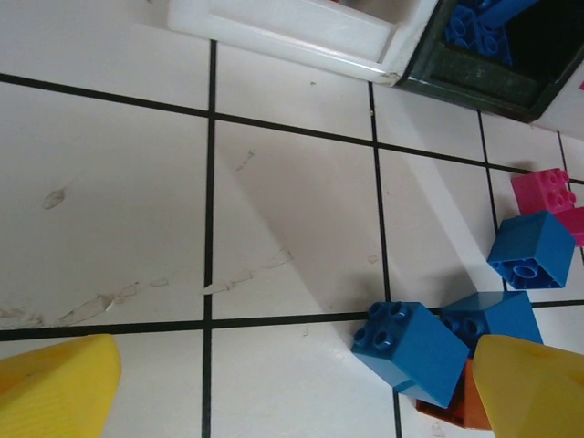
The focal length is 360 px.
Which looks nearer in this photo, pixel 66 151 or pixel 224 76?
pixel 66 151

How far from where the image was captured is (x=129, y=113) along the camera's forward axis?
6.39 inches

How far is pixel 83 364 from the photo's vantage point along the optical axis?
0.08 metres

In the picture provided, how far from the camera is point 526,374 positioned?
2.94 inches

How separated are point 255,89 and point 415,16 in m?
0.09

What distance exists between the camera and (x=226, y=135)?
180 mm

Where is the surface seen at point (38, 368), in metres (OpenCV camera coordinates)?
(-0.051, 0.030, 0.072)

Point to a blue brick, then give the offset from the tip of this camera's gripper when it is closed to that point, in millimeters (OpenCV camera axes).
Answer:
(409, 351), offset (52, 24, 67)

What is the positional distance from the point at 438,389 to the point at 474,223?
0.12m

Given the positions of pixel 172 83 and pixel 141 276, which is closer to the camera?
pixel 141 276

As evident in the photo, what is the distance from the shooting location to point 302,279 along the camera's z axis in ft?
0.60

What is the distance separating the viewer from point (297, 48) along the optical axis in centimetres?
17.0

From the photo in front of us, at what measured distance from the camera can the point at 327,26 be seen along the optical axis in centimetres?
16.9

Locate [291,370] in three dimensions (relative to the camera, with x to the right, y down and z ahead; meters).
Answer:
(0.001, 0.071, 0.170)

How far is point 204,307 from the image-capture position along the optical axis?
159mm

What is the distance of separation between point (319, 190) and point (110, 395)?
0.14 m

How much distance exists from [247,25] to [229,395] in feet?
0.53

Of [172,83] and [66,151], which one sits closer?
[66,151]
